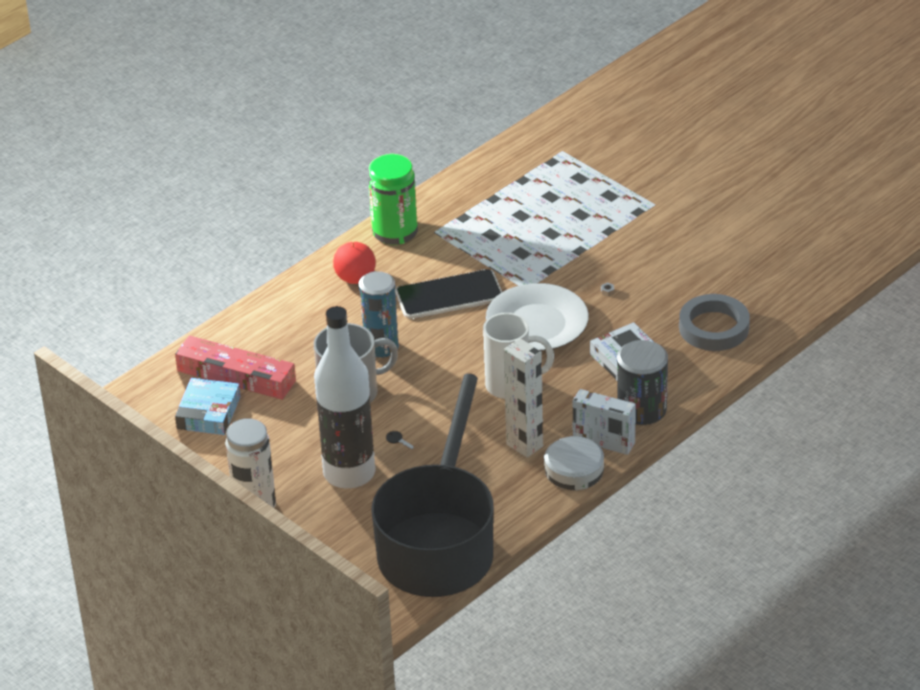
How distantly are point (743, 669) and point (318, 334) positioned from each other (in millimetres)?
975

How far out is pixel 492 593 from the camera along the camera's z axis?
4712mm

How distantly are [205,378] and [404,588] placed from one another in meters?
0.551

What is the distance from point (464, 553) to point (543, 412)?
38.9cm

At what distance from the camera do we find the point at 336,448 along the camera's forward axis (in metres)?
3.963

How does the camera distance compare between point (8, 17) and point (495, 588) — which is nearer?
point (495, 588)

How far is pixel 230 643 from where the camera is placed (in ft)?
13.370

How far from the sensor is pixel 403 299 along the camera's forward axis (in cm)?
431.7

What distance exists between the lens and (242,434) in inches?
153.20

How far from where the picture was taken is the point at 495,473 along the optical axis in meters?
4.026

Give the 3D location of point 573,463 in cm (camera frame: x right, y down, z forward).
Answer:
(16.3, 17.0, 398.6)

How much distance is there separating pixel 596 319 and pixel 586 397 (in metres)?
0.277

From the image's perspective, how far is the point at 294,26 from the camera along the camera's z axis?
6.015 metres

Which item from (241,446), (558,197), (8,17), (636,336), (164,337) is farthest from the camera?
(8,17)

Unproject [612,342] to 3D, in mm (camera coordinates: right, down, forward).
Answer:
(231, -4, 4192)

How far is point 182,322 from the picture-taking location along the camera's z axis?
207.76 inches

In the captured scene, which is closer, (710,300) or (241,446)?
(241,446)

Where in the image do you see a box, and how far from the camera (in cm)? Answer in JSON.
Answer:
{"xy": [236, 367], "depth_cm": 416.7}
